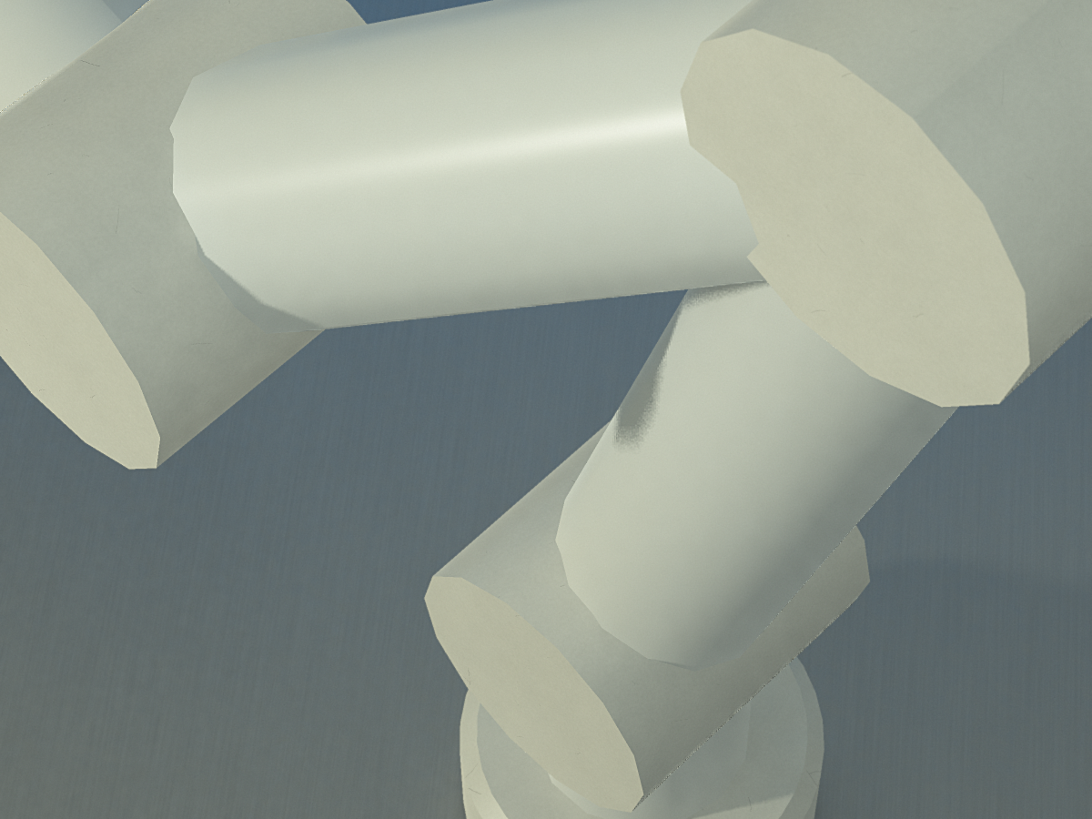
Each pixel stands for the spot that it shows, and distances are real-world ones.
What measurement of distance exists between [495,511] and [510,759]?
92 millimetres

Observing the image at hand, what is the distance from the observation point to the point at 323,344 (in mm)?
825

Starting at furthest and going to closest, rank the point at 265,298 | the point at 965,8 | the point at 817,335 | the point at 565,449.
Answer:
the point at 565,449 → the point at 265,298 → the point at 817,335 → the point at 965,8

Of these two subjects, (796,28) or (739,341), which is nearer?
(796,28)

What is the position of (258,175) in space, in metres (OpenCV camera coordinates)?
(-0.046, -0.037, 0.507)

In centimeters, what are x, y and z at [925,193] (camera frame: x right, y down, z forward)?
(4.9, -2.8, 41.5)

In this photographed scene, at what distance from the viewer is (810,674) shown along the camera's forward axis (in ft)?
2.539

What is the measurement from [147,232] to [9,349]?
0.187 ft

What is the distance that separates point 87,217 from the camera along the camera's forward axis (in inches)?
20.25

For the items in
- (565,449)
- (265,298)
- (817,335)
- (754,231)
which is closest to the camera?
(754,231)

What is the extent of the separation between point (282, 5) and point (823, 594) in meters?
0.192

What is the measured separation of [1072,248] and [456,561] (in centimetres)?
26.1

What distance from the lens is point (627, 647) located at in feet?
2.081

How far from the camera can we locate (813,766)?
0.725 metres

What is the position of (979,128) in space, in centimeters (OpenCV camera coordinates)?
(5.5, -3.6, 40.8)

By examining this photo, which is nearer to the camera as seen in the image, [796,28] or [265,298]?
[796,28]

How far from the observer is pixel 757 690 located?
66.6 centimetres

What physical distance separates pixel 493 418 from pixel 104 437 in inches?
10.53

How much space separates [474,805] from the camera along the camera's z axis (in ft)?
2.373

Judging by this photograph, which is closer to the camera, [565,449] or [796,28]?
[796,28]

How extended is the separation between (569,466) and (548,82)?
20.4 centimetres

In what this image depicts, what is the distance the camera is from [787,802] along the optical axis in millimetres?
718

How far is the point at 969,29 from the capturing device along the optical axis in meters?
0.413
